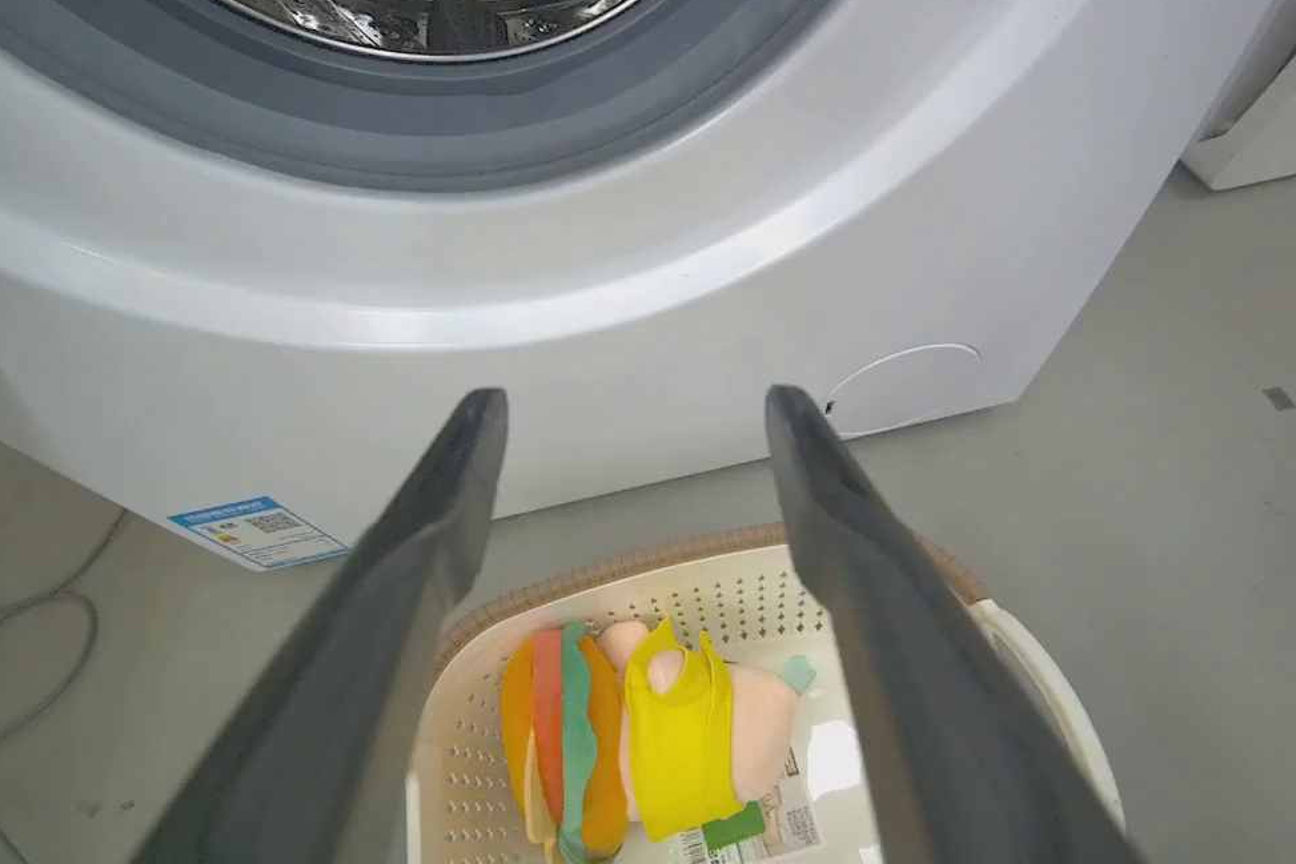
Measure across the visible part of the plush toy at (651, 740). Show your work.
True size ~ 15.2 cm
Opposite edges: (504, 745), (791, 736)
Apparent size = sqrt((791 - 504)**2 + (745 - 736)**2) = 287 px
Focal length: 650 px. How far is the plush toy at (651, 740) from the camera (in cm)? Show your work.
Depth = focal length * true size / apparent size = 650 * 15.2 / 287 = 34.4 cm
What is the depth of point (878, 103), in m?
0.278
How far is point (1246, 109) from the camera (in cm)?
55.6
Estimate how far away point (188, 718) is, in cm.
47.7
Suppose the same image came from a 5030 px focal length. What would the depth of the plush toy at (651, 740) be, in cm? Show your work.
Depth = focal length * true size / apparent size = 5030 * 15.2 / 287 = 266.4 cm
